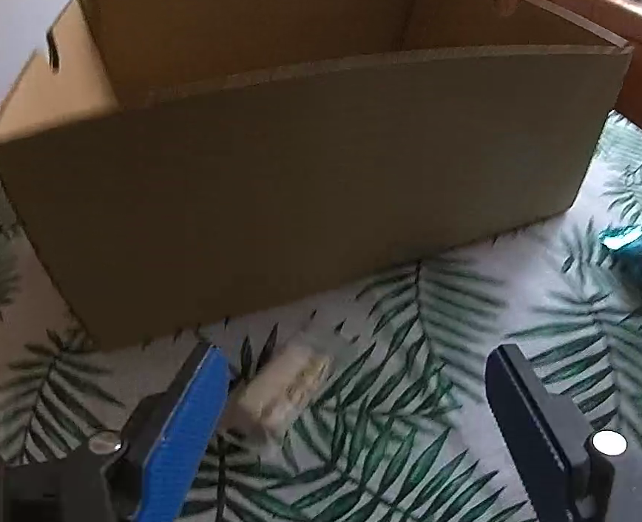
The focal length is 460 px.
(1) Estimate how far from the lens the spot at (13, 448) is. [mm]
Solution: Seen from the camera, the spot at (13, 448) lies at a depth of 165 millimetres.
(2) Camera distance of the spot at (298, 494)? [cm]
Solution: Measured from the camera, the spot at (298, 494) is 16.2 centimetres away.
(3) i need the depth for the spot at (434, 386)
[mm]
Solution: The spot at (434, 386) is at a depth of 195 millimetres.
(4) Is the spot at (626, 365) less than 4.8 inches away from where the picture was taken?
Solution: No.
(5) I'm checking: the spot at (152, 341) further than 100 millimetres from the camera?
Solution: Yes.
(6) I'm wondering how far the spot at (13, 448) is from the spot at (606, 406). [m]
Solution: The real-world distance between the spot at (606, 406) and the spot at (13, 448) is approximately 0.282 metres.
